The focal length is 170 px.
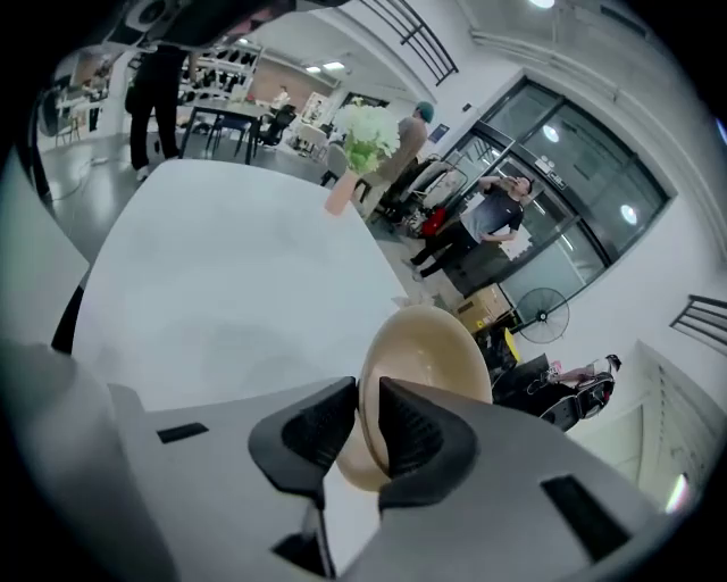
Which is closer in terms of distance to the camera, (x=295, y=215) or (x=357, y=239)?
(x=295, y=215)

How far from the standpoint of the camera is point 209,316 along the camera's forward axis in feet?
0.56

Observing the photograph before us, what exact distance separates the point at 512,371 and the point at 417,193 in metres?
3.44

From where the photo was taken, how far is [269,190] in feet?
1.23

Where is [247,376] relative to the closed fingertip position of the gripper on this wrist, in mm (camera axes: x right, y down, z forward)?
(-135, 42, 59)

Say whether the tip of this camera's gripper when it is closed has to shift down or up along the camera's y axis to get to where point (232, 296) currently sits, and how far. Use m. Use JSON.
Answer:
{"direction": "up", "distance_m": 0.052}

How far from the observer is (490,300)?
2.44 metres

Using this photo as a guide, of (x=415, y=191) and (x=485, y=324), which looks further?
(x=415, y=191)

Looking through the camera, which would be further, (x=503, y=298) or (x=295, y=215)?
(x=503, y=298)

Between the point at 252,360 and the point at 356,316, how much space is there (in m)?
0.18

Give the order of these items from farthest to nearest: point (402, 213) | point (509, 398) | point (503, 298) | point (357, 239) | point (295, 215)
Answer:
point (402, 213) > point (503, 298) > point (509, 398) > point (357, 239) > point (295, 215)

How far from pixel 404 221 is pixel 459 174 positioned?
56.97 inches

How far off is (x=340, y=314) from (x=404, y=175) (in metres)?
2.83

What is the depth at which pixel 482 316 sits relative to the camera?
2294mm

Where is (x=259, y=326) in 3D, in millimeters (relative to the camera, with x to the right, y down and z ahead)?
(-146, 42, 206)

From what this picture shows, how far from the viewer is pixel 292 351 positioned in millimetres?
215

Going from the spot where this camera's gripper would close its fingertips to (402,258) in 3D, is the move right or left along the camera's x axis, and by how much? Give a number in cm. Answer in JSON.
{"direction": "right", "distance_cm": 54.2}

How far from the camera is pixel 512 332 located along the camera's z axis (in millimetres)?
2552

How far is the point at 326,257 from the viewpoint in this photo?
0.36m

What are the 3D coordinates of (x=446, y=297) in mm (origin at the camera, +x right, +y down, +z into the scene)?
(1376, 36, 2886)

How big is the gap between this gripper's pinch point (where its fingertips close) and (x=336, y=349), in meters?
0.16

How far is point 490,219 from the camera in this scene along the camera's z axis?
1704mm

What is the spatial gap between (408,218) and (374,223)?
962 millimetres

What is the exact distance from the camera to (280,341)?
21.3 centimetres

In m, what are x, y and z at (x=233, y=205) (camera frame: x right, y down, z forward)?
(-0.282, -0.188, 0.281)

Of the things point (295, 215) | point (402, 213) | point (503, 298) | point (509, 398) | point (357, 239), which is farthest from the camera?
point (402, 213)

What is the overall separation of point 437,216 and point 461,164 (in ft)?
4.78
